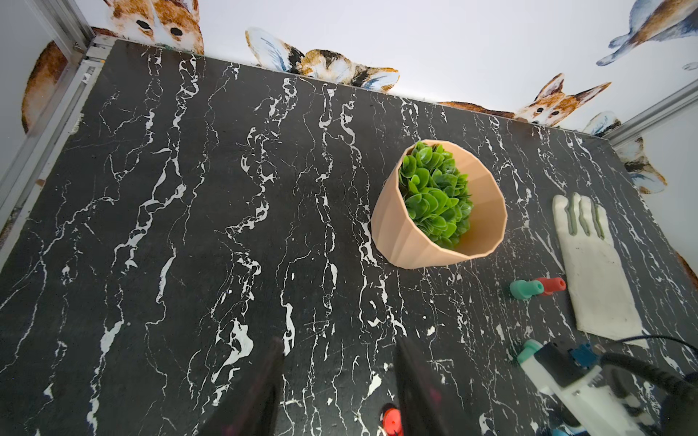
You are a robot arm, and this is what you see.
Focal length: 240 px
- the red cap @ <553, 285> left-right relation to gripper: right
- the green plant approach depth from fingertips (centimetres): 17
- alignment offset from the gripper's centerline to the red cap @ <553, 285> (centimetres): 31 right, then 16 down
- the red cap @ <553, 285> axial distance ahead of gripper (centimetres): 21
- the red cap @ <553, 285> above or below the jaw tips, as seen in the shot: above
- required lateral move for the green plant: right
